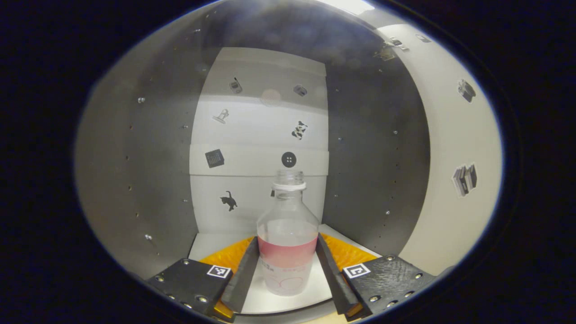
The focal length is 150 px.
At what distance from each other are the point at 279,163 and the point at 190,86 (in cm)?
29.1

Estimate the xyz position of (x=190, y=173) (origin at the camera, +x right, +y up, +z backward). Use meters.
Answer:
(-0.221, -0.019, -0.272)

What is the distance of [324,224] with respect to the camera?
384mm

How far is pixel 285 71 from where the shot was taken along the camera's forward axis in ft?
1.153

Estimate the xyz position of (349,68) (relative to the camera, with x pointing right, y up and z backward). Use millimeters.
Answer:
(170, 304, -281)

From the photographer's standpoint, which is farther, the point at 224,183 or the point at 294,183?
the point at 224,183

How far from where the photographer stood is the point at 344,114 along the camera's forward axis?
328 millimetres

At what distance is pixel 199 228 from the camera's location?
28.2cm

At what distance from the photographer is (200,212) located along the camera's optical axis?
285mm

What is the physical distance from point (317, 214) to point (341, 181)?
0.461 feet

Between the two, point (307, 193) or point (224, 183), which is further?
point (307, 193)

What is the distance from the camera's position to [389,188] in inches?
8.20

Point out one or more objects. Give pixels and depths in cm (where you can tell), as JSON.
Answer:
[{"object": "door", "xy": [450, 157]}, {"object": "cabinet", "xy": [148, 180]}, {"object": "bottle", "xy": [288, 234], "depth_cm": 10.2}]

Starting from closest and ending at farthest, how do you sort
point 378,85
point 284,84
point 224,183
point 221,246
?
point 378,85 → point 221,246 → point 224,183 → point 284,84

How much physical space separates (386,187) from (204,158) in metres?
0.380

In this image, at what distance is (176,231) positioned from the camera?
16.2cm

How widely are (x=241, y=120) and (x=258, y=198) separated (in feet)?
0.707

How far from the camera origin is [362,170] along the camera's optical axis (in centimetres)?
27.7
